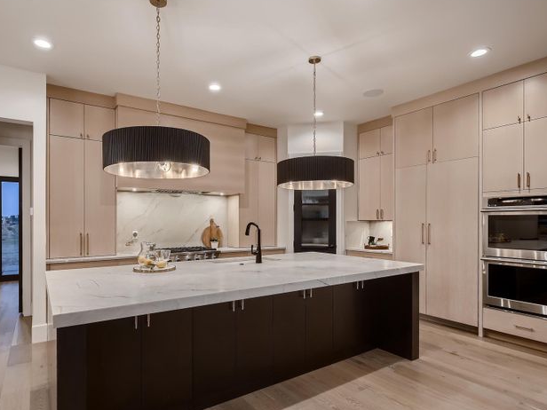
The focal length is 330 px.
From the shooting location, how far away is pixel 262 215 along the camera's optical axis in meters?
4.97

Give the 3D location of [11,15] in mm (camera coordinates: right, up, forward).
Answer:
(-1812, 1306, 2252)

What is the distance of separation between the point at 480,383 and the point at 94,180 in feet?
13.1

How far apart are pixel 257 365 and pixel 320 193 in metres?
3.17

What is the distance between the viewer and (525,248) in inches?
129

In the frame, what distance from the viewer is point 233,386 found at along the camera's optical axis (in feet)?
6.92

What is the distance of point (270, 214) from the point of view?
504cm

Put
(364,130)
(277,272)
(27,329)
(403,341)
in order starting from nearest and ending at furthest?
1. (277,272)
2. (403,341)
3. (27,329)
4. (364,130)

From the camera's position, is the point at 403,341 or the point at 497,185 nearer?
the point at 403,341

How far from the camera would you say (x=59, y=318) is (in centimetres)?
119

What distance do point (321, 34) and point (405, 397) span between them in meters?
2.67

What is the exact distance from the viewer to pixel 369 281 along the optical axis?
10.1ft

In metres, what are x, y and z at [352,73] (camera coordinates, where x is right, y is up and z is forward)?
(0.75, 1.27, 3.43)

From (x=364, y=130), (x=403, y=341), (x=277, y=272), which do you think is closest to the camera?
(x=277, y=272)

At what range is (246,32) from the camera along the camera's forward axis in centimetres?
261

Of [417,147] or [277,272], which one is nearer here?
[277,272]

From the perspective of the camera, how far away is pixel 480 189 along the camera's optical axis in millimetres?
3581

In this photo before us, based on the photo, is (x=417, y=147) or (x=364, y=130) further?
(x=364, y=130)

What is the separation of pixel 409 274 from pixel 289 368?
1290mm

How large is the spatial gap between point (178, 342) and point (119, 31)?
228 cm

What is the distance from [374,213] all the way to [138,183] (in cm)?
318

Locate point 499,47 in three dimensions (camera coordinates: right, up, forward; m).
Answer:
(1.85, 1.29, 3.02)

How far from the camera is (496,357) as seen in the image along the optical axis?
3.01 meters
